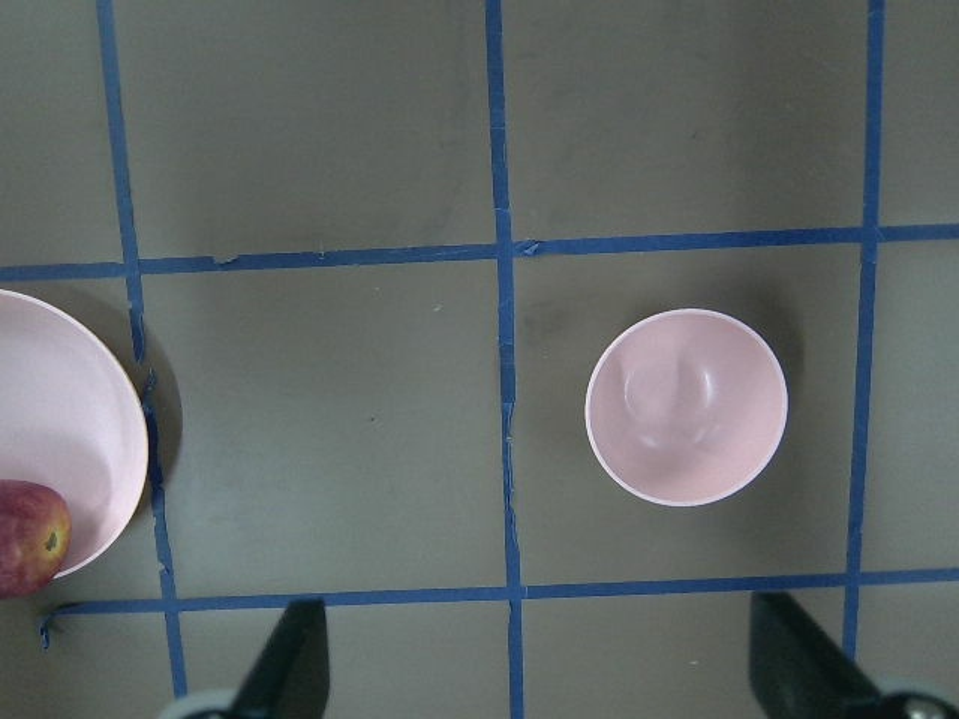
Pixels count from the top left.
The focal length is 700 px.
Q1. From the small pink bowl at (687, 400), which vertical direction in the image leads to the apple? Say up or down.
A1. down

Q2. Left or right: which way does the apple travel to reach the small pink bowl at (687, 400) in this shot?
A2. right

